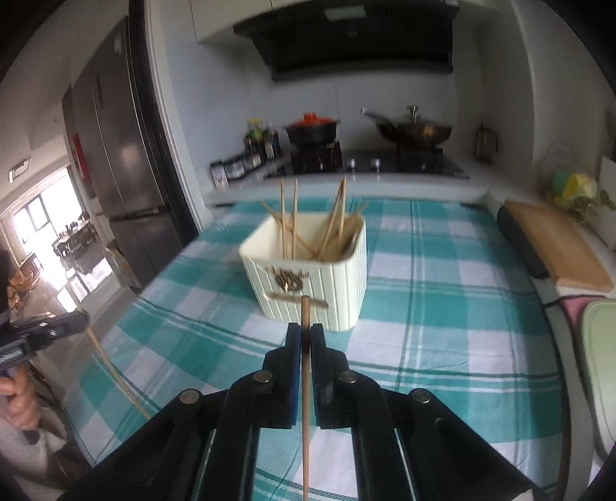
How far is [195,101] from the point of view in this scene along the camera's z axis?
73.2cm

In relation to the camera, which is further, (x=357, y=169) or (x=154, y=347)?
(x=357, y=169)

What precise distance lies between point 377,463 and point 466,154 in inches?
52.51

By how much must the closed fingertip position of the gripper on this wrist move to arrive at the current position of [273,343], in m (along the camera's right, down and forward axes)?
(-0.046, 0.080, 0.212)

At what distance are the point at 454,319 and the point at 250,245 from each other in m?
0.333

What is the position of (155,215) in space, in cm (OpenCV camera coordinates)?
(-72.1, -24.7, 97.4)

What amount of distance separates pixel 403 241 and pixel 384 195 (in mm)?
241

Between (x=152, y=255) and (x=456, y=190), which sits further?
(x=152, y=255)

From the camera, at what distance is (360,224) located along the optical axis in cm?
33.8

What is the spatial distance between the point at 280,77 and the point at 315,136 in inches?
18.31

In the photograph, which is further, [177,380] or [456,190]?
[456,190]

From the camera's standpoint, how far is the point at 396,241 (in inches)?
19.55

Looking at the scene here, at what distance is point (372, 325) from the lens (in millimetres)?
337

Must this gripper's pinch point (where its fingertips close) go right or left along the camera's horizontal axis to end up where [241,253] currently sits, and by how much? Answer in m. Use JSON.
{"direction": "left", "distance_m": 0.088}

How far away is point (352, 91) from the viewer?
3.058 feet

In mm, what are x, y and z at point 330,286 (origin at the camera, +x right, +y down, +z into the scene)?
(32, 25, 285)

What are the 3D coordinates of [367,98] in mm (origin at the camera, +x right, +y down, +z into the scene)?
(319, -835, 928)

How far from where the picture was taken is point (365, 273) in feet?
1.210

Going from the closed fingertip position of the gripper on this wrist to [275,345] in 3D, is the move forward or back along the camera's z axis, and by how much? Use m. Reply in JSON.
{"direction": "forward", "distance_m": 0.209}

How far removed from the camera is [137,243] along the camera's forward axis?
1206 millimetres

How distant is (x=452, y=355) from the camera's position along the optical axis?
10.31 inches

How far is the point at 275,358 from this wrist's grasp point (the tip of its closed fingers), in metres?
0.038

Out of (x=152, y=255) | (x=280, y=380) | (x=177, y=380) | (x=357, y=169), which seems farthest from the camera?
(x=152, y=255)

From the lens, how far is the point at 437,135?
0.663 m

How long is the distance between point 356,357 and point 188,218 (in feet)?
2.906

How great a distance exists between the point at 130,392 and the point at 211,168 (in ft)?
2.809

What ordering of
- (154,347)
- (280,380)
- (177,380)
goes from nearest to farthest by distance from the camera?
1. (280,380)
2. (177,380)
3. (154,347)
